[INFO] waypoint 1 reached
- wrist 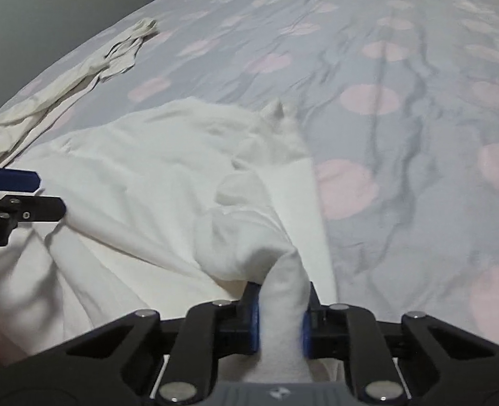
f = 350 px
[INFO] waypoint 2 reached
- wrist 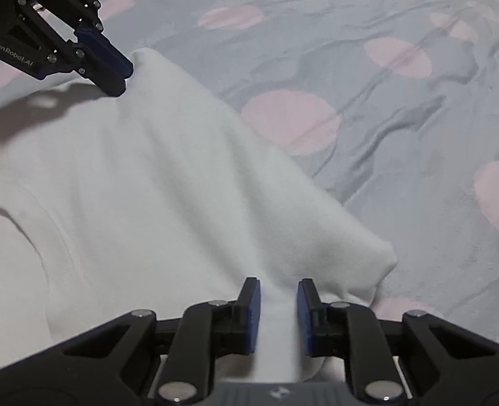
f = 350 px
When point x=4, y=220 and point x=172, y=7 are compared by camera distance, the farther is point x=172, y=7.
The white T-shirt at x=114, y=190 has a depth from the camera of 0.185 m.
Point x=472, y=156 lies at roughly 0.227 m from the camera.
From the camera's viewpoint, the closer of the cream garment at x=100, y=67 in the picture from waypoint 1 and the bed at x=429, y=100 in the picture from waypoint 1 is the bed.
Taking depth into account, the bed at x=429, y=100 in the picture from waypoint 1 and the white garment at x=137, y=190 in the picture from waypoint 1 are 0.331 m apart.
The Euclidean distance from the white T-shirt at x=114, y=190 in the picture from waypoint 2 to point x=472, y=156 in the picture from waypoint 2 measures 0.247 m.
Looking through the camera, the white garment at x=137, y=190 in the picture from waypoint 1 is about 0.282 m away.
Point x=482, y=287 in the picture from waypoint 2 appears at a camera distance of 0.170 m.
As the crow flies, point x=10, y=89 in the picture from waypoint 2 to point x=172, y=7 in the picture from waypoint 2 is 0.212 m.
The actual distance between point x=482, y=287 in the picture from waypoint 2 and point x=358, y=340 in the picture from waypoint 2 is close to 0.148 m.
